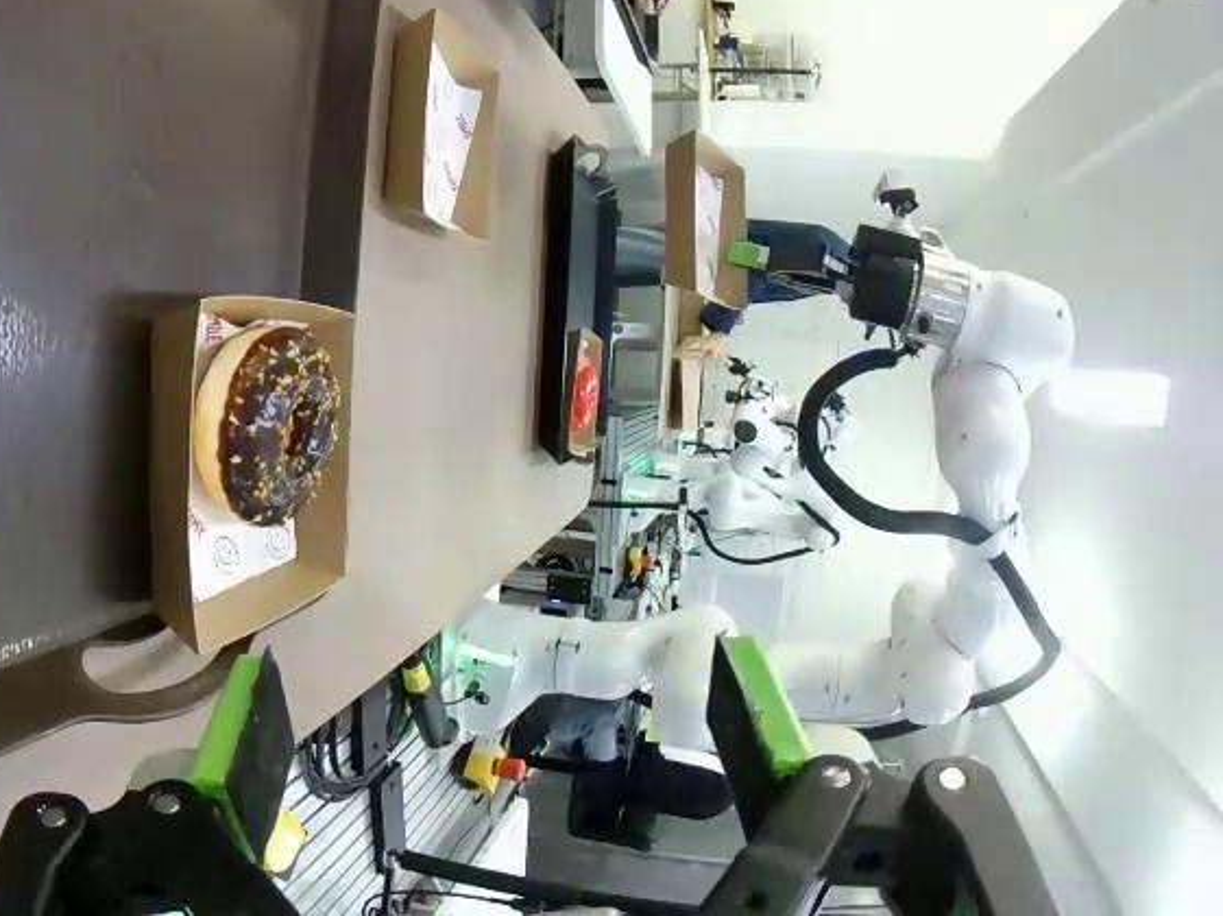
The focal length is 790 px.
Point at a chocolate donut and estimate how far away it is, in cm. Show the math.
Position in the image: (271, 391)
Endpoints: (267, 328), (267, 524)
Apparent span = 524 - 328 = 196 px
True span ≈ 8.8 cm
Distance from the camera = focal length · true span / apparent span = 790 · 8.8 / 196 = 35.5 cm
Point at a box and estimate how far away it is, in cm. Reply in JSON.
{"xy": [236, 611], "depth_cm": 33.3}
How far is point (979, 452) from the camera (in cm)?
61.5
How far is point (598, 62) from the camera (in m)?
1.27
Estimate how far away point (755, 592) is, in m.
2.84
